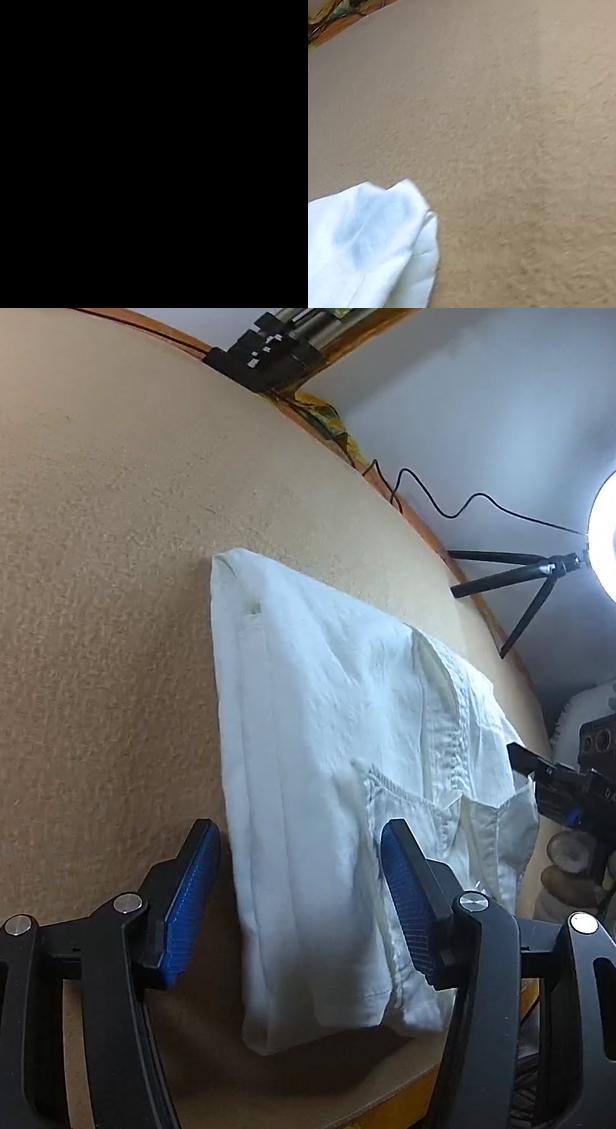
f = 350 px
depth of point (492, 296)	12.5 centimeters.
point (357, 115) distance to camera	23.6 centimeters.
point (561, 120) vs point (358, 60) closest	Point (561, 120).
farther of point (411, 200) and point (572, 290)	Point (411, 200).
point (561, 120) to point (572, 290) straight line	7.5 centimeters.
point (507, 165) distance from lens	15.5 centimeters.
